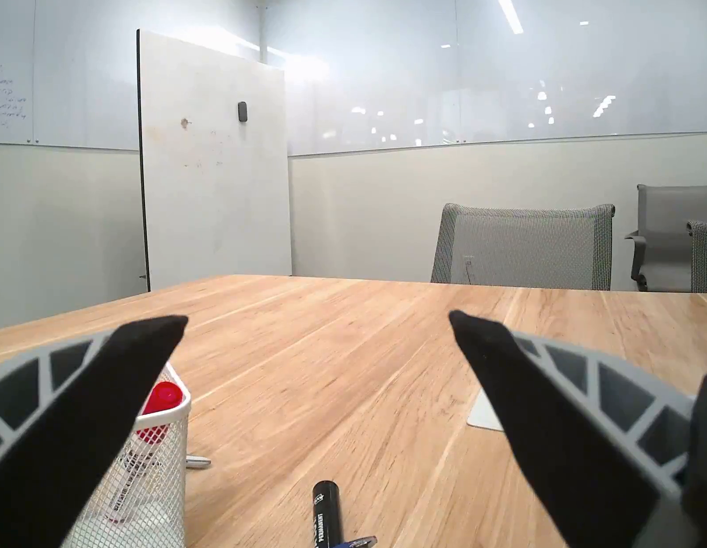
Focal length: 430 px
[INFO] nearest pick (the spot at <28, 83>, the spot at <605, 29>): the spot at <28, 83>
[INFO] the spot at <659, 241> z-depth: 2.04 m
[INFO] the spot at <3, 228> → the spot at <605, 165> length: 3.02 m
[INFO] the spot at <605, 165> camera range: 2.27 m
